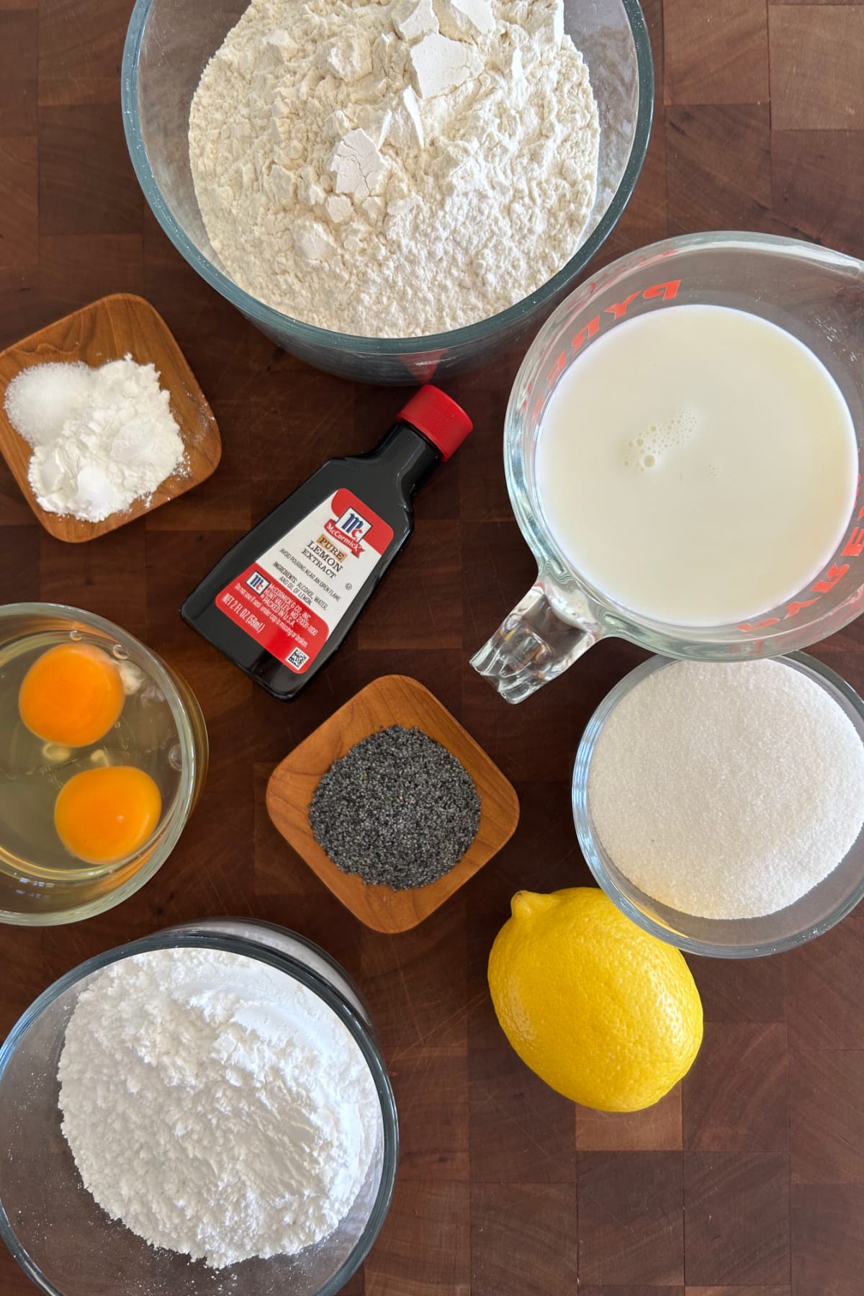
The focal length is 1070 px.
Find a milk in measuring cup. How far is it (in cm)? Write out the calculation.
Pixel: (697, 464)
Edge pixels: (578, 358), (816, 573)
Size in pixels = sqrt((816 - 578)**2 + (573 - 358)**2) = 321 px
True size ~ 9.2 cm
Distance = focal length * true size / size in pixels = 1070 * 9.2 / 321 = 30.7 cm
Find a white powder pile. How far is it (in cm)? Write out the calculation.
Pixel: (217, 1104)
Edge pixels: (84, 991), (341, 1216)
Size in pixels = sqrt((341 - 84)**2 + (1216 - 991)**2) = 342 px
True size ~ 10.4 cm
Distance = focal length * true size / size in pixels = 1070 * 10.4 / 342 = 32.5 cm
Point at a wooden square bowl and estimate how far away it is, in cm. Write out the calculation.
Pixel: (337, 745)
Edge pixels: (348, 704), (435, 909)
Size in pixels = sqrt((435 - 348)**2 + (909 - 704)**2) = 223 px
True size ~ 7.8 cm
Distance = focal length * true size / size in pixels = 1070 * 7.8 / 223 = 37.4 cm
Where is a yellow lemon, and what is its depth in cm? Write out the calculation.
Pixel: (595, 1001)
Edge pixels: (512, 902), (670, 1086)
Size in pixels = sqrt((670 - 512)**2 + (1086 - 902)**2) = 243 px
True size ~ 7.8 cm
Distance = focal length * true size / size in pixels = 1070 * 7.8 / 243 = 34.3 cm
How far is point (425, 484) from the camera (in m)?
0.38
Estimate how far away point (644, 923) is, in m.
0.35
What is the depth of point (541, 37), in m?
0.30
